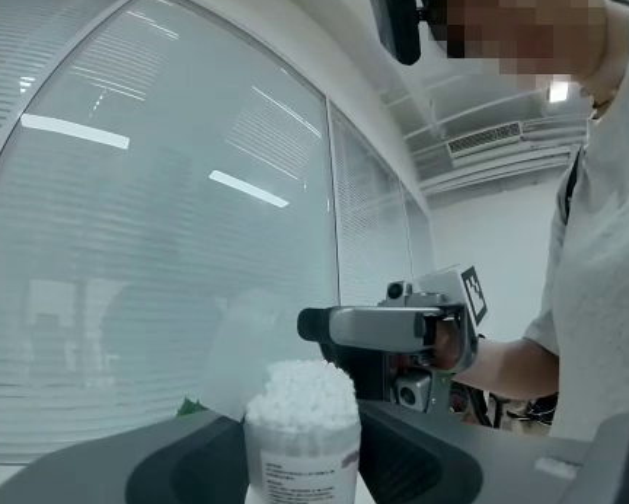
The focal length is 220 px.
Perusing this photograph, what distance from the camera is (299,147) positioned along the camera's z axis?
89.7 cm

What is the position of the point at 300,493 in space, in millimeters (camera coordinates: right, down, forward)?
(-4, 78, 46)

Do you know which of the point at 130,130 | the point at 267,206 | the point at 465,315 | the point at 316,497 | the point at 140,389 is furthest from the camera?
the point at 267,206

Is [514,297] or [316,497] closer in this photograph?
[316,497]

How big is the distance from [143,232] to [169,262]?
0.089 meters

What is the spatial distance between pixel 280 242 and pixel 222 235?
19.8cm

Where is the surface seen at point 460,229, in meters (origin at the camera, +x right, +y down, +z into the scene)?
(1.924, -0.360, 2.665)

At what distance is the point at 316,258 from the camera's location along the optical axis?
32.19 inches

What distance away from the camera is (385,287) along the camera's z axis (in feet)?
4.041

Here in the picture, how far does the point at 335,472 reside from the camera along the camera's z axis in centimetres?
5.0

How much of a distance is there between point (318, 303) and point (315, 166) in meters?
0.583

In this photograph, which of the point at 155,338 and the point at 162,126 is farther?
the point at 162,126

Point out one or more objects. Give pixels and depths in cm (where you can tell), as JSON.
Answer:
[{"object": "container", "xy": [303, 466], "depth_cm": 4.8}, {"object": "translucent lid", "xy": [235, 345]}]

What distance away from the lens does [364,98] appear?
5.979 ft

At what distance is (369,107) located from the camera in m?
1.835

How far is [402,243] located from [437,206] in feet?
5.942

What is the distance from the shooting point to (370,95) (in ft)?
6.575

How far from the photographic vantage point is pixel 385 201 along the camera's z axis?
1538 mm
